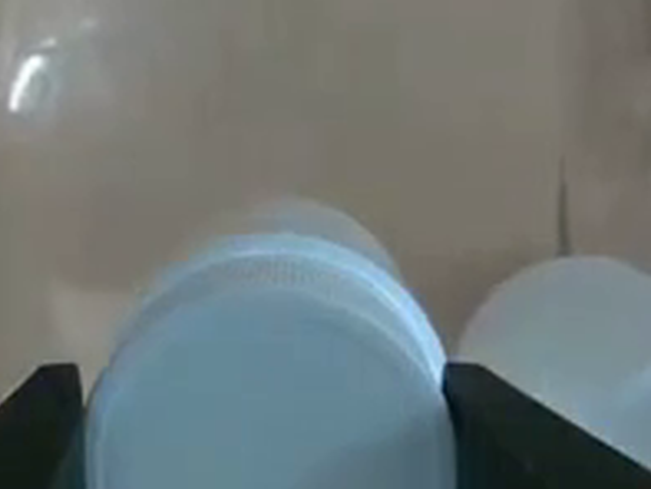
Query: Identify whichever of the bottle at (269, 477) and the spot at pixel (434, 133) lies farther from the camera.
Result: The spot at pixel (434, 133)
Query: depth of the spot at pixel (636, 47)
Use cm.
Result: 18.5 cm
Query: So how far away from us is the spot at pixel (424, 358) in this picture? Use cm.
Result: 10.3 cm
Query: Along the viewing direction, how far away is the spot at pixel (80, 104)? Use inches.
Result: 7.0 in
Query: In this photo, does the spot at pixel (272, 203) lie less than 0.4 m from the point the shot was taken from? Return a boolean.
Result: True
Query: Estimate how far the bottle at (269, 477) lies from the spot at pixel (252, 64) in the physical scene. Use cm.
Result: 9.3 cm
